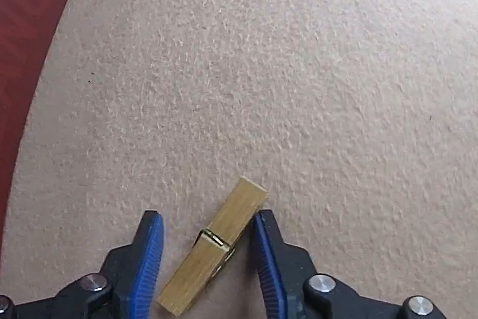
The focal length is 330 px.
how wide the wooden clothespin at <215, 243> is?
about 1.4 cm
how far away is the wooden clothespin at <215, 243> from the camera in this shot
about 11.7 cm
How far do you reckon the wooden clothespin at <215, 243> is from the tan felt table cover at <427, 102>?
about 11.1 cm
